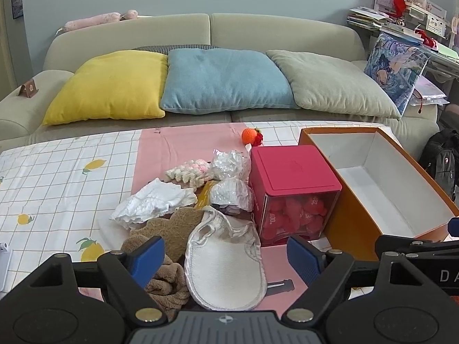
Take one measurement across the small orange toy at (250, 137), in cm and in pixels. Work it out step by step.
Real size ≈ 5.1 cm
Edge pixels: (241, 137), (262, 137)
Size in pixels = 262 − 241 = 21 px
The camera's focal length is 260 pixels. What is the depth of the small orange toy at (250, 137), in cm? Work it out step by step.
Depth = focal length × real size ÷ size in pixels = 260 × 5.1 ÷ 21 = 63.1 cm
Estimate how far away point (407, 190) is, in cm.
43.8
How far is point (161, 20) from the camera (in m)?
1.17
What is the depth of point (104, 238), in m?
0.41
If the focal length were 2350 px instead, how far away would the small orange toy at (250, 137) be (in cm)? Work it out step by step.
Depth = focal length × real size ÷ size in pixels = 2350 × 5.1 ÷ 21 = 570.7 cm
